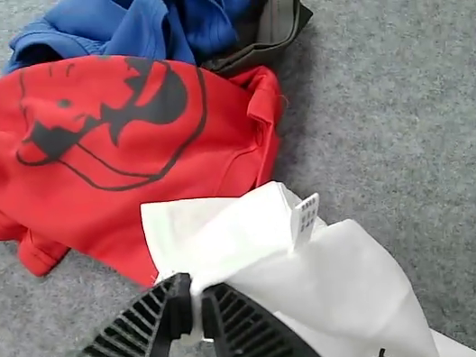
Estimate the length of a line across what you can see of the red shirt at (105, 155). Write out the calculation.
Actual span ≈ 13.7 cm
Opposite edges: (97, 259), (113, 56)
Span in the image = sqrt((113 - 97)^2 + (259 - 56)^2) = 204 px
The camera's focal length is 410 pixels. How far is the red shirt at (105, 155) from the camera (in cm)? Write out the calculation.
Distance = focal length * actual span / span in the image = 410 * 13.7 / 204 = 27.5 cm
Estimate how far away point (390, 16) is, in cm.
33.2
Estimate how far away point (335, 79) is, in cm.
32.4
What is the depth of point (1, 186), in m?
0.28
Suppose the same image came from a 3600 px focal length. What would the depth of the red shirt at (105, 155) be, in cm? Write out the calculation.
Distance = focal length * actual span / span in the image = 3600 * 13.7 / 204 = 241.8 cm
